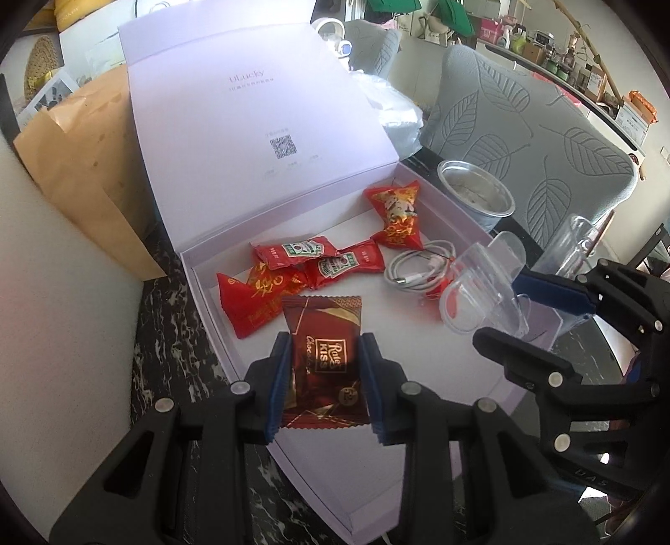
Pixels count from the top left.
What's the depth to the ketchup sachets seen at (318, 258) in inches?
8.8 inches

How far from the camera would you say the chocolate packet seen at (322, 360) is in inches?
4.4 inches

How far into the scene is point (290, 108), counting from the camera in inches?
7.8 inches

Estimate how far from the lens the open box seen at (429, 356) is. (in inches)
7.3 inches

